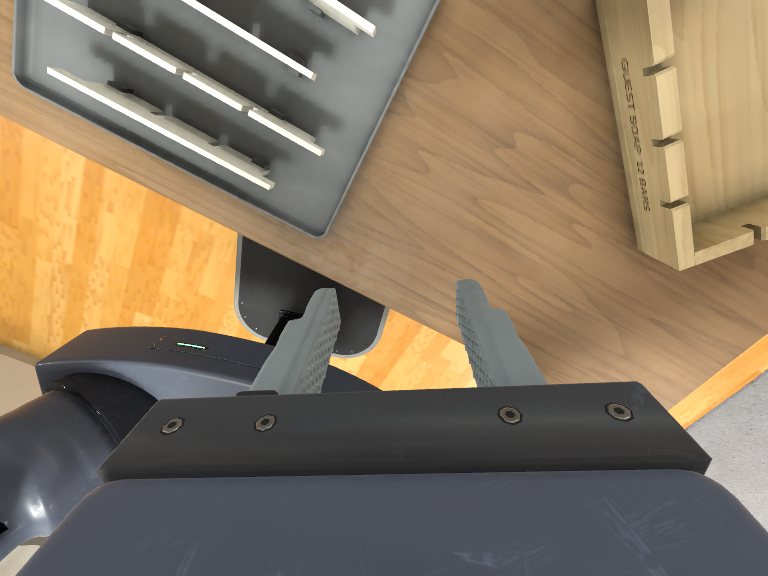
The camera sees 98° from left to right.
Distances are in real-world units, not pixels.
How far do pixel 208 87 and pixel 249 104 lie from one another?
35mm

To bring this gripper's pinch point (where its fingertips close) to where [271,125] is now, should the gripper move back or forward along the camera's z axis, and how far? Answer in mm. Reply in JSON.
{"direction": "forward", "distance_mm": 122}

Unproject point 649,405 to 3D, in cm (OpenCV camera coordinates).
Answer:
(5.2, 2.3, 6.6)

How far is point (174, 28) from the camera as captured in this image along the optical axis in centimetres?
29.9

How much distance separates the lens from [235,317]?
1359mm

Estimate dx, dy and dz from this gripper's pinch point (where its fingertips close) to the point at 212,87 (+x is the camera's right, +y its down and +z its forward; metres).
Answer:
(-0.149, -0.174, 0.115)

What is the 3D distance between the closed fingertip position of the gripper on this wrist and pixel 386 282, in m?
0.243

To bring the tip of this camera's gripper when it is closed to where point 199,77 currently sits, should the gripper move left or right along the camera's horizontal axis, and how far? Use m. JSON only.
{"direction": "left", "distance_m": 0.164}

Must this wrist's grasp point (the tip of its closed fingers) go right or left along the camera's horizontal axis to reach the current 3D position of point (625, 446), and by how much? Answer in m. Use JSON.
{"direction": "right", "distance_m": 0.036}

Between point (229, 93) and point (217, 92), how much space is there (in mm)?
23

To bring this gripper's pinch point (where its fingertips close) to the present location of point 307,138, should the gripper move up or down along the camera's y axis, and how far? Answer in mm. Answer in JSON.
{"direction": "up", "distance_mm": 144}

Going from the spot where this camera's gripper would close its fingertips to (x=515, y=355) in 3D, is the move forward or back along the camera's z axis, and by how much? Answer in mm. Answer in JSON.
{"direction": "back", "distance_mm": 61}

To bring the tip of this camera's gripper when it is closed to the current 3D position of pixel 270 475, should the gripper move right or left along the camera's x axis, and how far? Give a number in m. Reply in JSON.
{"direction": "left", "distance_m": 0.027}

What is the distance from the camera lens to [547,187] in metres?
0.351

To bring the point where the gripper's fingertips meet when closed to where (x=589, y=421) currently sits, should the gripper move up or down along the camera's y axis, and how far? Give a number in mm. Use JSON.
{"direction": "down", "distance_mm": 19}

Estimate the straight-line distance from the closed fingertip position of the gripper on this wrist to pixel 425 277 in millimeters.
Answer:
242

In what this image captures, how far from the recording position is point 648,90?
264 mm

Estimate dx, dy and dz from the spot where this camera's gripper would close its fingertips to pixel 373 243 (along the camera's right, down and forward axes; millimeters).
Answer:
(-18, -58, 221)

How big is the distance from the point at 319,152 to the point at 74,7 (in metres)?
0.215

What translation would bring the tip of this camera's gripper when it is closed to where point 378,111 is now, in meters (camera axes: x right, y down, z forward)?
(-0.011, -0.177, 0.158)
